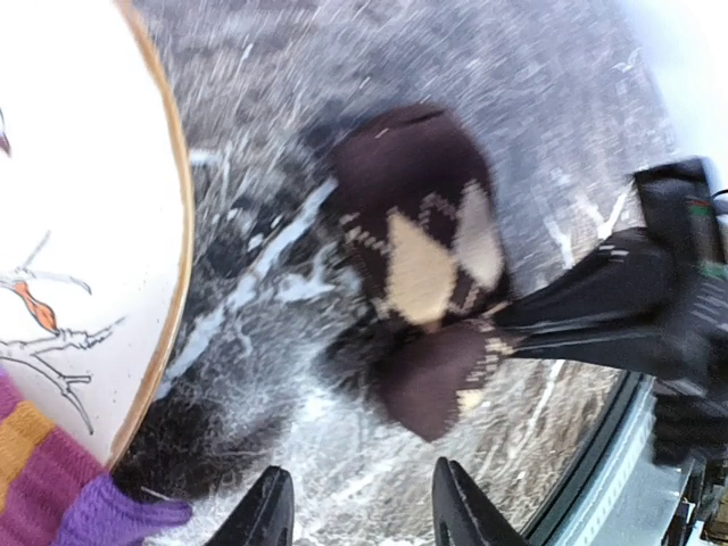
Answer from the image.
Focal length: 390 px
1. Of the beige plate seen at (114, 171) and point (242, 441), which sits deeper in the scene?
point (242, 441)
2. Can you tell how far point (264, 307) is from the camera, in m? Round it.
about 0.12 metres
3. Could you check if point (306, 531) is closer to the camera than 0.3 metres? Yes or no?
yes
